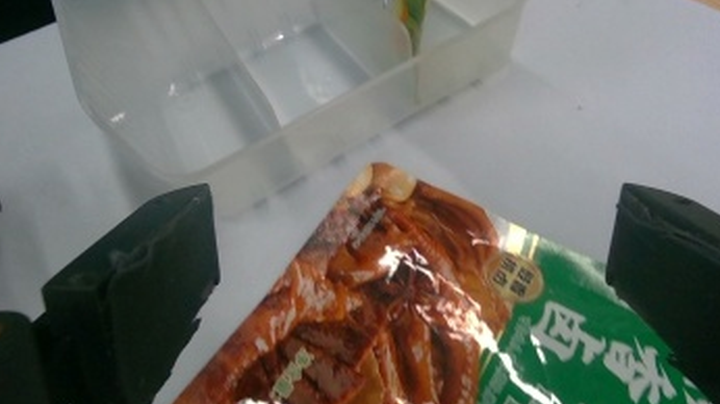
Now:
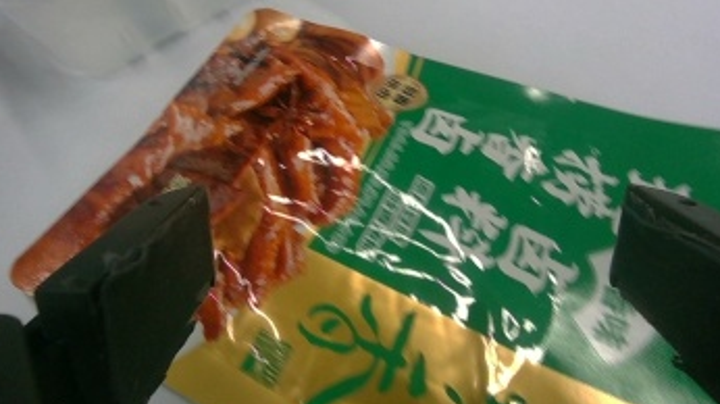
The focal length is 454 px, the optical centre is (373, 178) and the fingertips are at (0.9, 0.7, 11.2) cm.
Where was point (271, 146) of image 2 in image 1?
[390, 329]
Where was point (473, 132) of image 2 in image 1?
[594, 337]
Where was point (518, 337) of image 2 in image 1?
out of view
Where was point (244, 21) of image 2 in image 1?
[361, 176]
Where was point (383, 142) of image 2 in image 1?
[502, 340]
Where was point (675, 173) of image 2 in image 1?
out of view
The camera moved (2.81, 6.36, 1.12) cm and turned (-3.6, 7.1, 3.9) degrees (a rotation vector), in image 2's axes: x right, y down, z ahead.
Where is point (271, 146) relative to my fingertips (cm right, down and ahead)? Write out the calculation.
In image 1: (390, 329)
Lens distortion: small
With the camera's turn undone = (390, 329) rotated by (3.6, -7.1, -3.9) degrees = (343, 299)
Disparity in y = 299 - 146 = 153 px
Pixels from centre = 299 - 178 = 121 px
Depth = (focal length × move down - pixels from centre × move ahead) / disparity = (454 × 6.36 - 121 × 1.12) / 153 = (2887.44 - 135.52) / 153 = 2751.92 / 153 = 18.0 cm
Right of the camera = (x - centre x) × depth / focal length = (271 - 373) × 18.0 / 454 = -4.0 cm
Down from the camera = (y - centre y) × depth / focal length = (146 - 178) × 18.0 / 454 = -1.3 cm
Offset = (right, down, depth) - fingertips = (-4.0, -1.3, 18.0) - (0.9, 0.7, 11.2) = (-4.9, -2.0, 6.8) cm
Would the fingertips close on that exact spot? no
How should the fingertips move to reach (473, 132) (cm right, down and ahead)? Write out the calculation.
In image 1: (594, 337)
Lens distortion: small
With the camera's turn undone = (594, 337) rotated by (3.6, -7.1, -3.9) degrees = (533, 286)
Disparity in y = 286 - 132 = 154 px
Pixels from centre = 286 - 178 = 108 px
Depth = (focal length × move down - pixels from centre × move ahead) / disparity = (454 × 6.36 - 108 × 1.12) / 154 = (2887.44 - 120.96) / 154 = 2766.48 / 154 = 18.0 cm
Right of the camera = (x - centre x) × depth / focal length = (473 - 373) × 18.0 / 454 = 4.0 cm
Down from the camera = (y - centre y) × depth / focal length = (132 - 178) × 18.0 / 454 = -1.8 cm
Offset = (right, down, depth) - fingertips = (4.0, -1.8, 18.0) - (0.9, 0.7, 11.2) = (3.1, -2.5, 6.8) cm
Would the fingertips close on that exact spot? no
